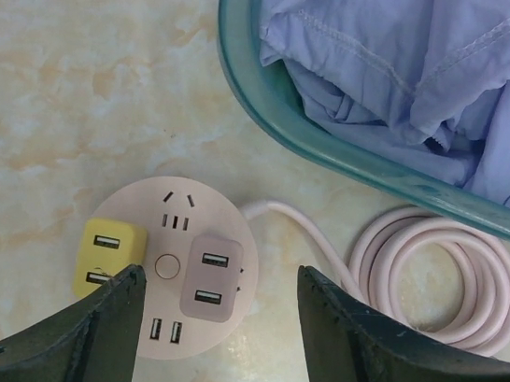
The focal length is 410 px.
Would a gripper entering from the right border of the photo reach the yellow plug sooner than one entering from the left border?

no

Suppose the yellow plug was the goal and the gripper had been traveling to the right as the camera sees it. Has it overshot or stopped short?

overshot

